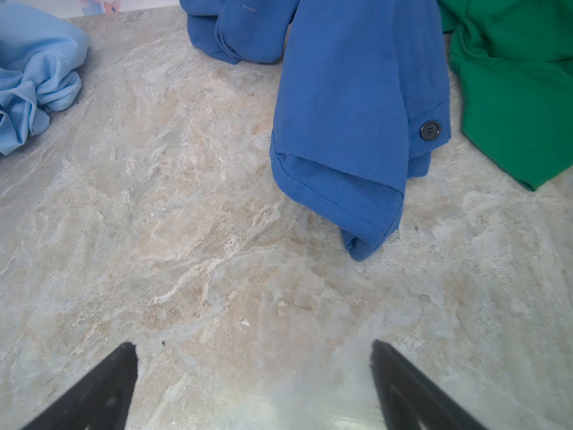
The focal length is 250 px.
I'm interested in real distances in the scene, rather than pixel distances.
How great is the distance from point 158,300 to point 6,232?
0.254 metres

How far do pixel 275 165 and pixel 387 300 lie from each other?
0.552 feet

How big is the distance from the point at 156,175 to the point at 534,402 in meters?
0.438

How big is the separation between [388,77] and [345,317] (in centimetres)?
22.4

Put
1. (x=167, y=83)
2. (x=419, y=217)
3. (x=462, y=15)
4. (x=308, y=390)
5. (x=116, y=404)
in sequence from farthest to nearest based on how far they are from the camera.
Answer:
1. (x=167, y=83)
2. (x=462, y=15)
3. (x=419, y=217)
4. (x=308, y=390)
5. (x=116, y=404)

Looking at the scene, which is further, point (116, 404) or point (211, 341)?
point (211, 341)

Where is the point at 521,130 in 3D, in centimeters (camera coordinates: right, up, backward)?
(26.1, 8.9, -30.9)

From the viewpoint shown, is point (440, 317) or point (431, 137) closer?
point (440, 317)

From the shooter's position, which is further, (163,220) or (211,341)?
(163,220)

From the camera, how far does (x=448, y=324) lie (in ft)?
0.825

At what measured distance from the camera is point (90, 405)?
0.205 feet

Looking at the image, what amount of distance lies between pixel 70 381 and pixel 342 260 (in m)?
0.309

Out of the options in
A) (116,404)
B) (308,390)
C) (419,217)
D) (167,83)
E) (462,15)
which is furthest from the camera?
(167,83)

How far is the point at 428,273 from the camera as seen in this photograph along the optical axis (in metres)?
0.268

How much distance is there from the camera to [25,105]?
0.333 metres

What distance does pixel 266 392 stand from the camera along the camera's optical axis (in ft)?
0.764

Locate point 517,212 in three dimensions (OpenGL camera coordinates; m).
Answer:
(0.238, 0.003, -0.287)

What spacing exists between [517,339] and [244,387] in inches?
9.84

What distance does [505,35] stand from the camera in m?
0.329

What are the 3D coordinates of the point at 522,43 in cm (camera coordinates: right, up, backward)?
(28.0, 19.3, -33.0)

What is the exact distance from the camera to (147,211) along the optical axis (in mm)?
303

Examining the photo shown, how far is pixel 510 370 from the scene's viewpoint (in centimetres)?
23.8

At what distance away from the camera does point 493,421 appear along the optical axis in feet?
0.738
